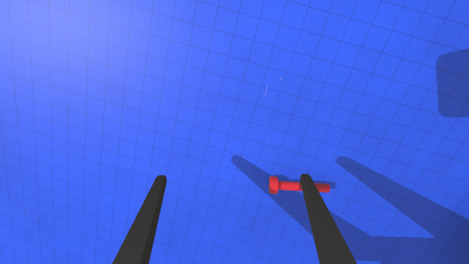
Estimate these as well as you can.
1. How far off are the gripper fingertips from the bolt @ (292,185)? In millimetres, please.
about 54 mm
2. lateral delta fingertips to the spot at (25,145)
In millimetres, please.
148 mm to the left
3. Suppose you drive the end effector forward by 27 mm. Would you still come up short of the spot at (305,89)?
yes
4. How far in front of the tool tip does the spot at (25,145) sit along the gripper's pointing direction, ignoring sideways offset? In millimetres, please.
about 44 mm
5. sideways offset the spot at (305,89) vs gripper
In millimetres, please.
43 mm to the right
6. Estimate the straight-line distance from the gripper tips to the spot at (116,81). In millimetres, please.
about 95 mm
